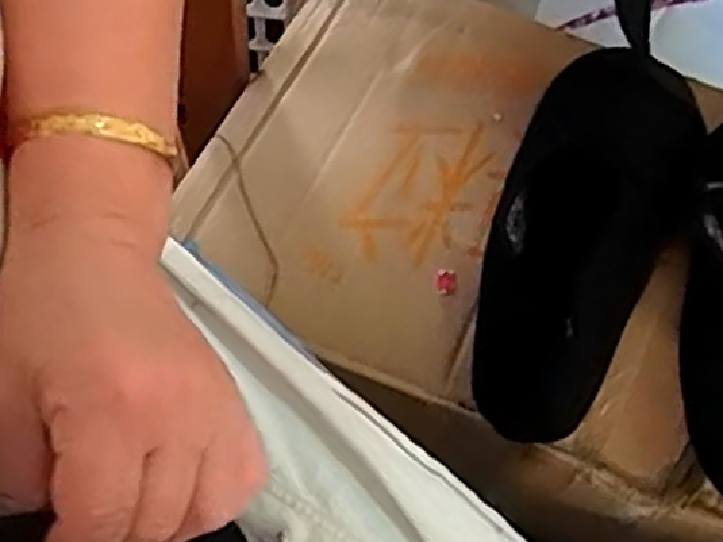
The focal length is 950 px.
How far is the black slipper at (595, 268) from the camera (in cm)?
55.9
